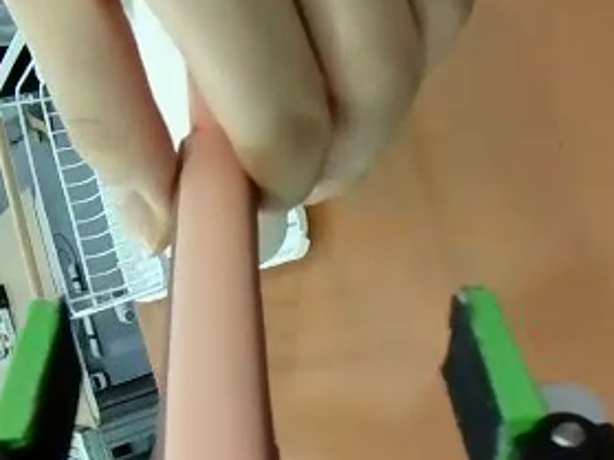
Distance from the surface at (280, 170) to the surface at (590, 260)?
32.5 cm

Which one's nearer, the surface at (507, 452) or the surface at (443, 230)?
the surface at (507, 452)

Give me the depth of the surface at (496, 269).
52.3 cm

